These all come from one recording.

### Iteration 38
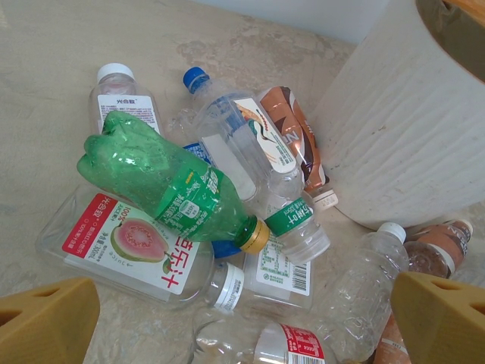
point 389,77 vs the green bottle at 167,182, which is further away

point 389,77

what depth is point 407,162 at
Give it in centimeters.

around 29.0 centimeters


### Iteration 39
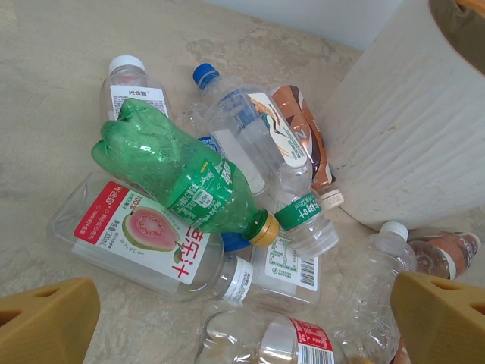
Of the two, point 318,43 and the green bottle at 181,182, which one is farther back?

point 318,43

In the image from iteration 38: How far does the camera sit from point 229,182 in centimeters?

around 24.9 centimeters

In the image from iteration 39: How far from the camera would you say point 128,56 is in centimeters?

around 32.4 centimeters


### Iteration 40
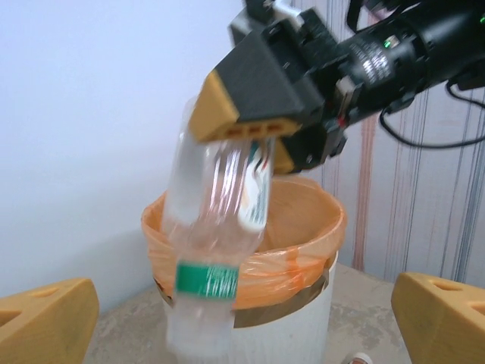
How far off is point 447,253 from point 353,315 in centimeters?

around 26.4 centimeters

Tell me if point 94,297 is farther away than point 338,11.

no


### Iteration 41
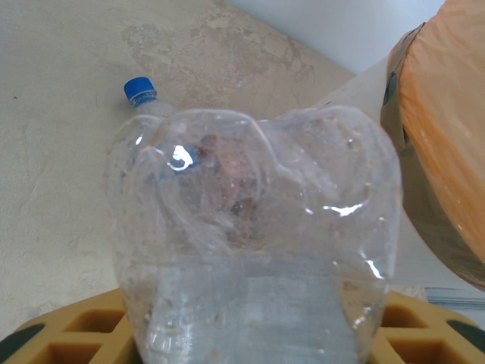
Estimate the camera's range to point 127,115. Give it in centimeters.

around 33.1 centimeters

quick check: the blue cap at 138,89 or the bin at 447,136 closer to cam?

the bin

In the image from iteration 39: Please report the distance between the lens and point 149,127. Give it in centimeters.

around 21.4 centimeters

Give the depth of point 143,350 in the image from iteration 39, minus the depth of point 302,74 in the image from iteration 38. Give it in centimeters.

-30.4 centimeters

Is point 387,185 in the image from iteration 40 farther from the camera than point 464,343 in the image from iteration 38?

yes

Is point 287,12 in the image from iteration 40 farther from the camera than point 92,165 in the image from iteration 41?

no

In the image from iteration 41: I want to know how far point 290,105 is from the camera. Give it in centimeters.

around 52.5 centimeters

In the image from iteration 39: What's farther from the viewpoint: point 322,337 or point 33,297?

point 322,337

